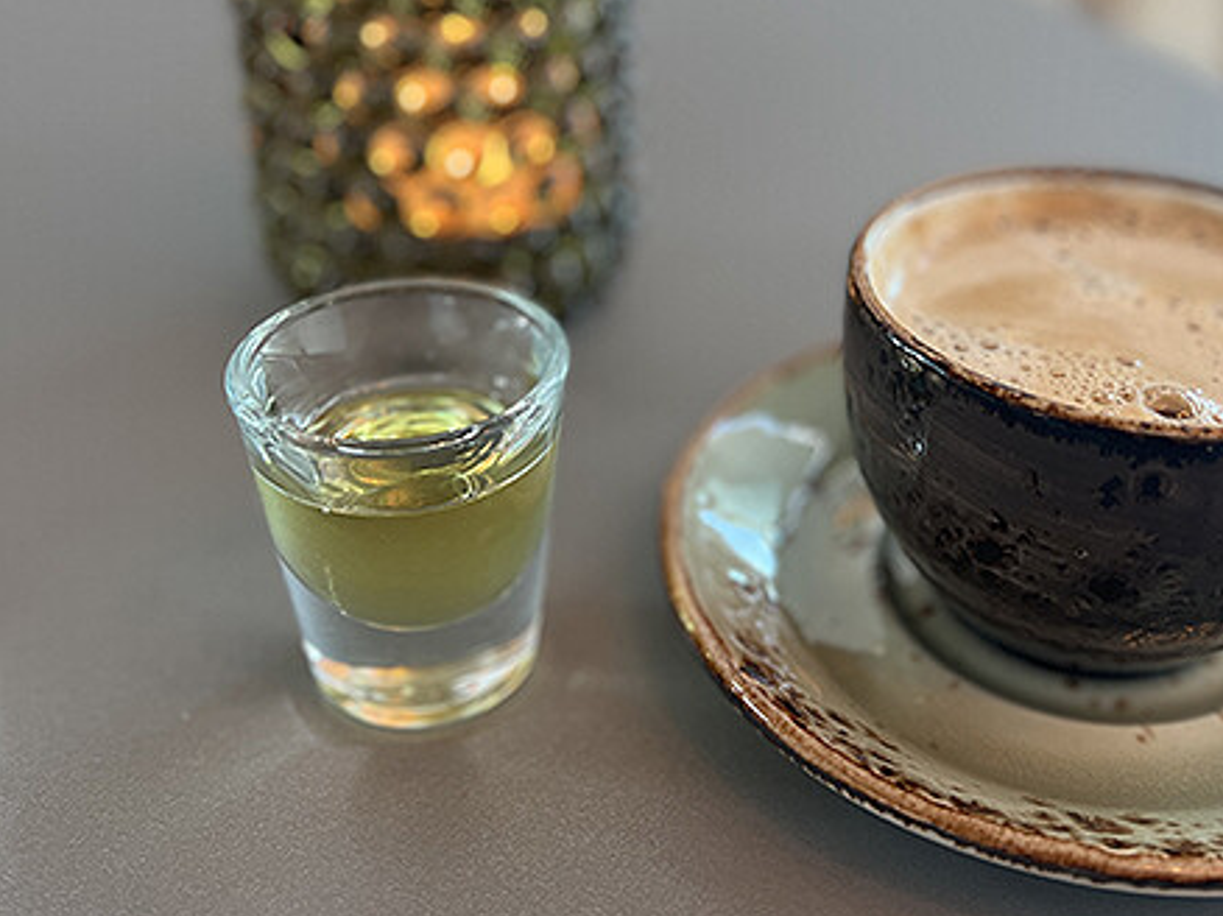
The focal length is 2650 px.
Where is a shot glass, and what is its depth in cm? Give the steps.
Pixel: (406, 487)
Edge pixels: (395, 280), (428, 727)
Size in the image = √((428 - 395)² + (727 - 280)²) = 448 px
Actual size ≈ 7.3 cm
Distance from the camera = focal length · actual size / size in the image = 2650 · 7.3 / 448 = 43.2 cm
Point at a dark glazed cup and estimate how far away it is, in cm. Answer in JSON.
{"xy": [1129, 484], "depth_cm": 39.1}
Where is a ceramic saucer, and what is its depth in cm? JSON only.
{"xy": [1132, 744], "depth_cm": 41.9}
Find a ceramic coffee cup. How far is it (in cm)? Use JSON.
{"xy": [1135, 400], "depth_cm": 42.3}
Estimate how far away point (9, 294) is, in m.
0.551
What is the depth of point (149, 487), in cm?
48.5
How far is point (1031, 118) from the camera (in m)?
0.651
